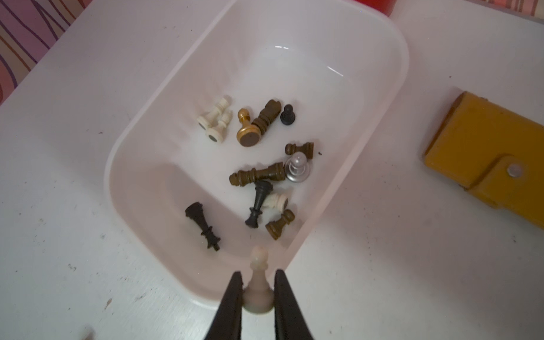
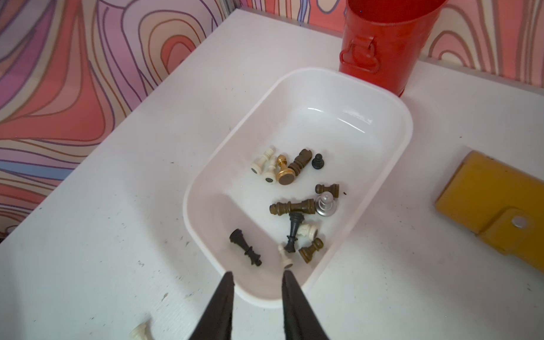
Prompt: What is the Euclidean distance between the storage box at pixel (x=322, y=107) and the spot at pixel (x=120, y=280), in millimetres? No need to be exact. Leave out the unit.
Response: 372

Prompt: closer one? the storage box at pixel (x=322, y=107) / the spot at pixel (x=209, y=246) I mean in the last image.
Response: spot at pixel (x=209, y=246)

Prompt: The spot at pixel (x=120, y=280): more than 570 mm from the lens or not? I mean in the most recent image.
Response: No

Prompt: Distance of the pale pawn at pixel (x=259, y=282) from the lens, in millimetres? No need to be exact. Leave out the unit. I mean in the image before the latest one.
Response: 86

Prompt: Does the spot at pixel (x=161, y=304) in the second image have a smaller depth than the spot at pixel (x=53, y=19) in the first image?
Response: Yes

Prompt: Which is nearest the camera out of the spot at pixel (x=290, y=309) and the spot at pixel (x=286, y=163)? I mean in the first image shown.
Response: spot at pixel (x=290, y=309)

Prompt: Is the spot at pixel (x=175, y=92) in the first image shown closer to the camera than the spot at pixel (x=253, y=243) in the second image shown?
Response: Yes

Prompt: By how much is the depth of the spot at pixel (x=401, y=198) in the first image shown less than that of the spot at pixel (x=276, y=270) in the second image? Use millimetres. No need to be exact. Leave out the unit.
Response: 43

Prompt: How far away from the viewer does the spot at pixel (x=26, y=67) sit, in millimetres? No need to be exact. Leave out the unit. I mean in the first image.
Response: 313

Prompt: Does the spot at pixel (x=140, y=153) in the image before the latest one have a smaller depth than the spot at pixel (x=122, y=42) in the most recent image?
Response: Yes

